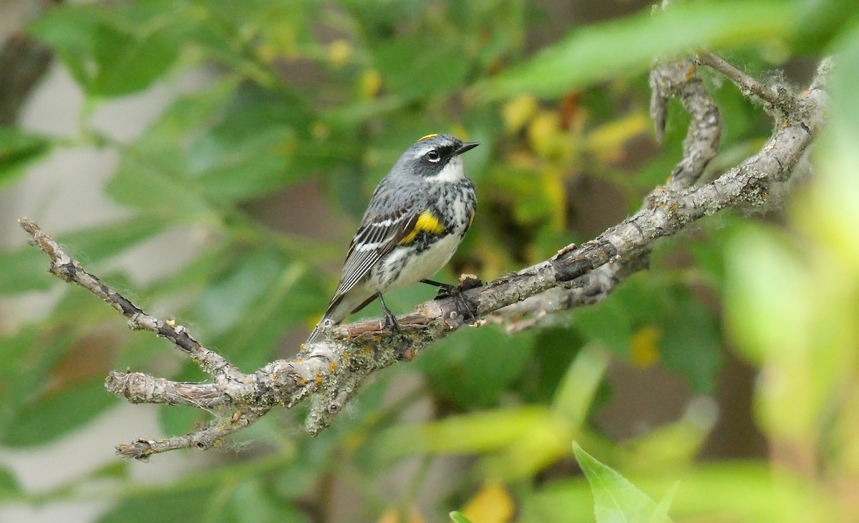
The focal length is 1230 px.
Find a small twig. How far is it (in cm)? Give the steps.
Pixel: (699, 111)
Edge pixels: (674, 62), (696, 180)
Size in pixels = sqrt((696 - 674)**2 + (180 - 62)**2) = 120 px
Actual size ~ 6.1 cm
Distance = focal length * actual size / size in pixels = 1230 * 6.1 / 120 = 62.5 cm
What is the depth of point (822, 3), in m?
0.387
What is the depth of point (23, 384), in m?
0.929
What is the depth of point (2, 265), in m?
0.902
